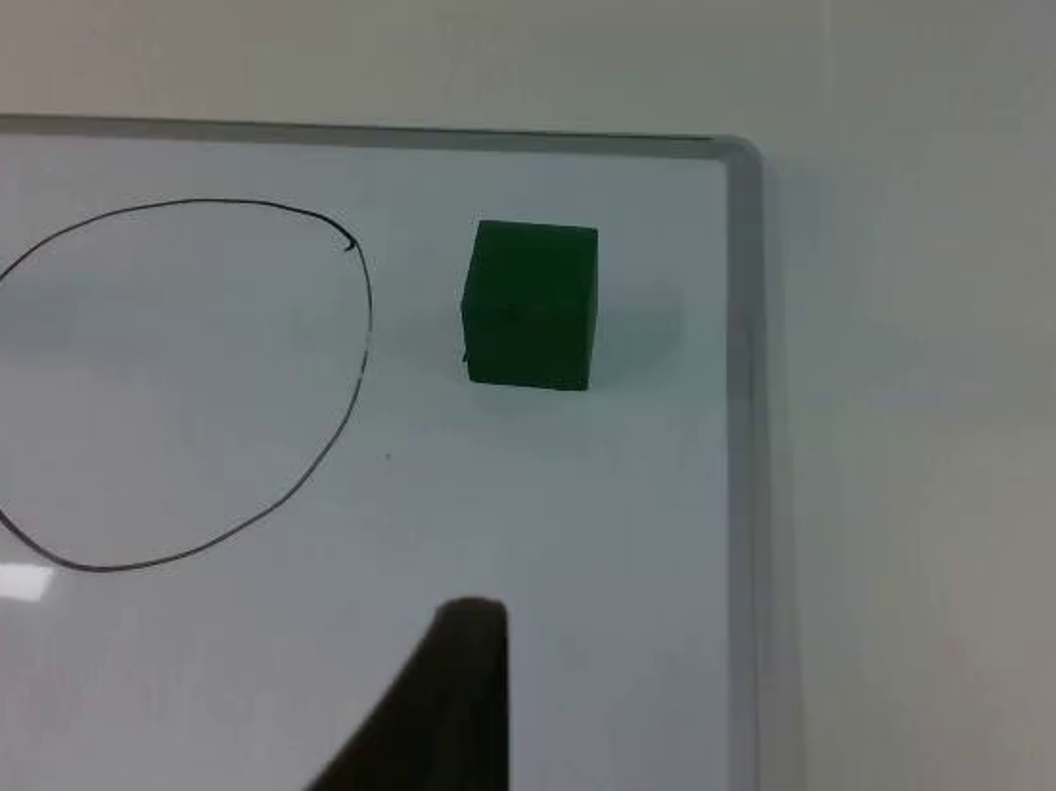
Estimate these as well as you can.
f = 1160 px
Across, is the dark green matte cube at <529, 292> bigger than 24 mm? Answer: Yes
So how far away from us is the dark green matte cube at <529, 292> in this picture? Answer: In camera coordinates, the dark green matte cube at <529, 292> has a depth of 45.2 cm.
